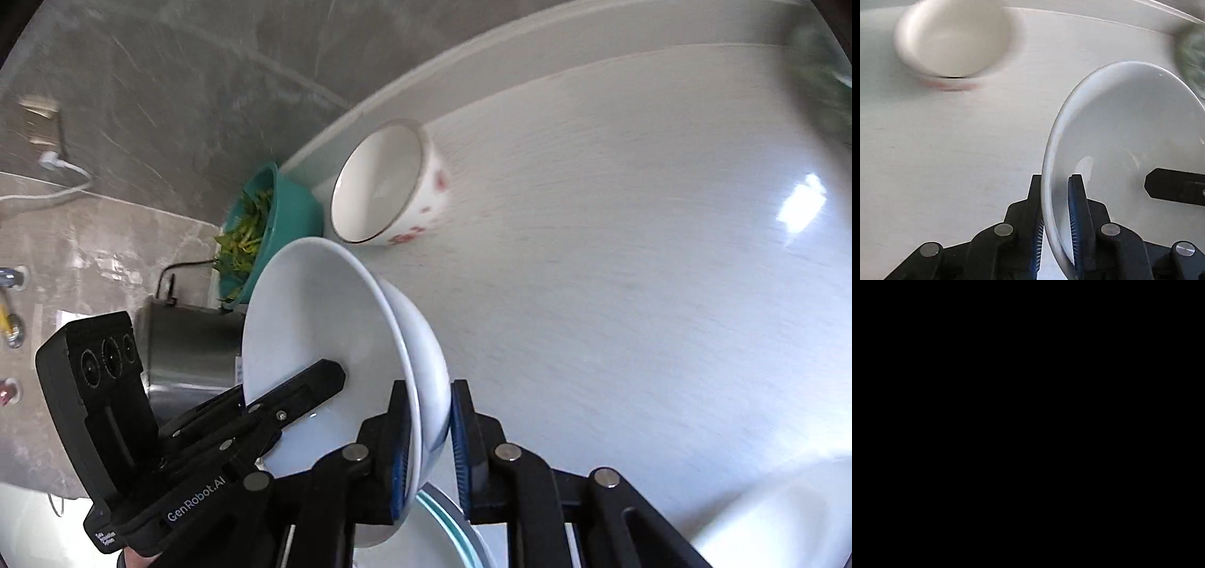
[INFO] nearer item, pixel column 1166, row 268 vs pixel column 1202, row 229: pixel column 1166, row 268
[INFO] pixel column 1197, row 212 vs pixel column 981, row 111 nearer: pixel column 1197, row 212
[INFO] more distant of pixel column 1162, row 21 / pixel column 1201, row 142: pixel column 1162, row 21
[INFO] 3D dist pixel column 1202, row 229 to pixel column 1162, row 21: 410 mm
[INFO] pixel column 1194, row 198 observed depth: 135 mm
